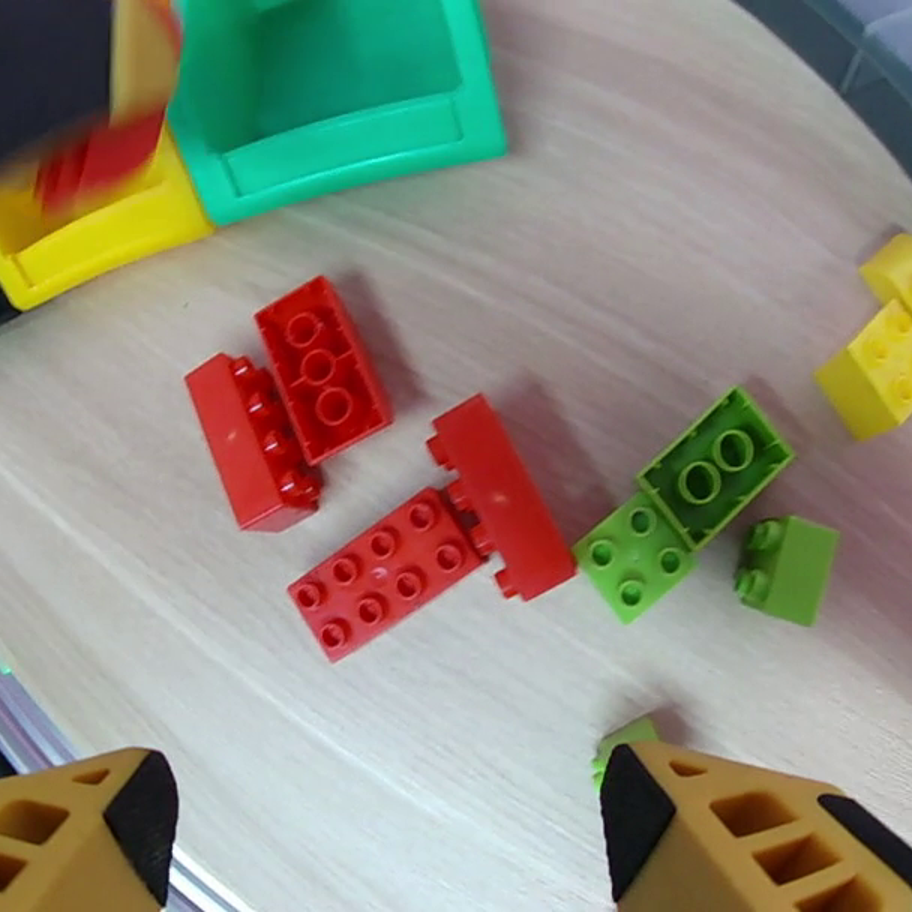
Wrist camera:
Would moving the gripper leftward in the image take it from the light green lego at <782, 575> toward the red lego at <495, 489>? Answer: Yes
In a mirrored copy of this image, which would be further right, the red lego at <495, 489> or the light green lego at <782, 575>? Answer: The red lego
